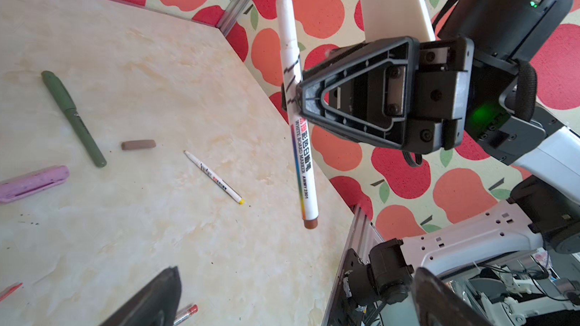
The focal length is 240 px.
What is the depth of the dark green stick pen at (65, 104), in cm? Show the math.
Physical size: about 14.0 cm
Opposite edges: (45, 71), (104, 166)
Apparent size = sqrt((104 - 45)^2 + (166 - 71)^2) = 112 px
Distance from the camera = focal length * physical size / apparent size = 240 * 14.0 / 112 = 30.0 cm
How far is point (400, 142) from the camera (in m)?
0.157
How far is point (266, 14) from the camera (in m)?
0.790
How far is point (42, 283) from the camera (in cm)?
21.5
